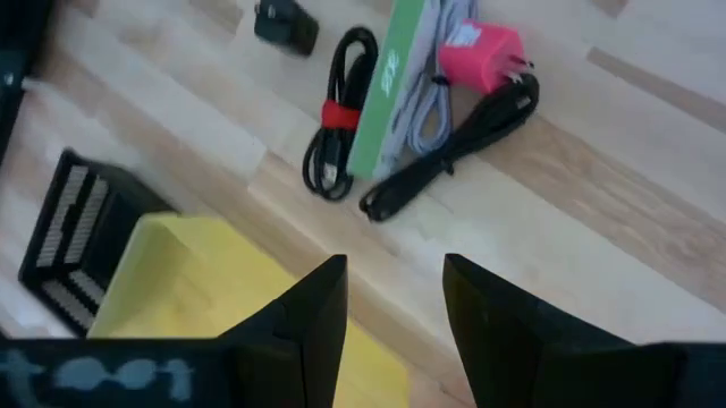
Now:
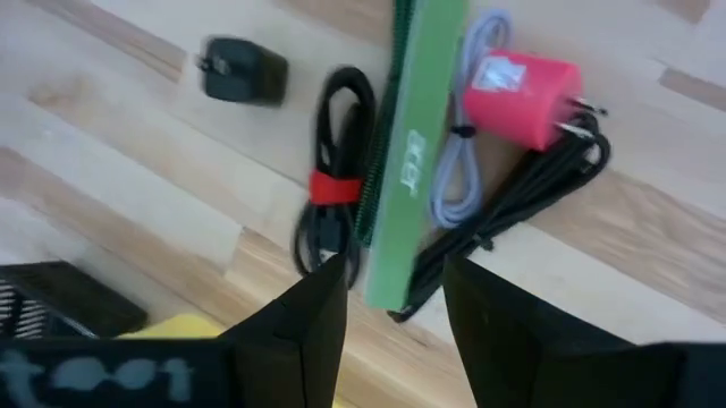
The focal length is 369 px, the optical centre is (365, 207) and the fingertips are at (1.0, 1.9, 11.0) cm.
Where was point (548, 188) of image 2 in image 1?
[495, 126]
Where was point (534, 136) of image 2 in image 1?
[483, 80]
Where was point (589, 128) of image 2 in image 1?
[521, 75]
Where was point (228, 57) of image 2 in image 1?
[277, 7]
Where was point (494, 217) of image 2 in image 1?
[454, 145]
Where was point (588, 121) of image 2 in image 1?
[523, 72]
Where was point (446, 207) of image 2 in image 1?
[421, 140]
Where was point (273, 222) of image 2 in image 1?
[291, 147]
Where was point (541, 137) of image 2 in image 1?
[489, 83]
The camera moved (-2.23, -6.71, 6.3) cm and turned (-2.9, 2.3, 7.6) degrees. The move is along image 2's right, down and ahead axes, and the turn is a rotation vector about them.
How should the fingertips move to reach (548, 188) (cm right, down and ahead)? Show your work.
Same point in image 1: (495, 126)
Lens distortion: small
Without the rotation = (495, 126) rotated by (2.9, -2.3, -7.6) degrees = (467, 92)
Parallax in y = 92 - 188 = -96 px
Pixels from centre = 92 - 207 = -115 px
Depth = (focal length * move down - pixels from centre * move ahead) / parallax = (369 * (-6.71) - (-115) * 6.3) / (-96) = (-2475.99 - (-724.5)) / (-96) = -1751.49 / (-96) = 18.2 cm
Right of the camera = (x - centre x) * depth / focal length = (548 - 365) * 18.2 / 369 = 9.0 cm
Down from the camera = (y - centre y) * depth / focal length = (188 - 207) * 18.2 / 369 = -0.9 cm
Offset = (right, down, depth) - fingertips = (9.0, -0.9, 18.2) - (1.0, 1.9, 11.0) = (8.0, -2.8, 7.2) cm
Between the fingers? no
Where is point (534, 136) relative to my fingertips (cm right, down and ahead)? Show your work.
Same point in image 1: (483, 80)
Lens distortion: small
Without the rotation = (483, 80) rotated by (2.9, -2.3, -7.6) degrees = (450, 47)
Parallax in y = 47 - 136 = -89 px
Pixels from centre = 47 - 207 = -160 px
Depth = (focal length * move down - pixels from centre * move ahead) / parallax = (369 * (-6.71) - (-160) * 6.3) / (-89) = (-2475.99 - (-1008)) / (-89) = -1467.99 / (-89) = 16.5 cm
Right of the camera = (x - centre x) * depth / focal length = (534 - 365) * 16.5 / 369 = 7.6 cm
Down from the camera = (y - centre y) * depth / focal length = (136 - 207) * 16.5 / 369 = -3.2 cm
Offset = (right, down, depth) - fingertips = (7.6, -3.2, 16.5) - (1.0, 1.9, 11.0) = (6.6, -5.1, 5.5) cm
Between the fingers? no
